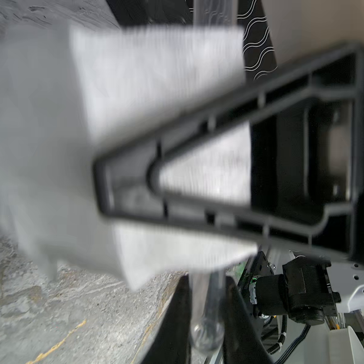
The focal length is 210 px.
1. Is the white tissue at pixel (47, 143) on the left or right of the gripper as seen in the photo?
Left.
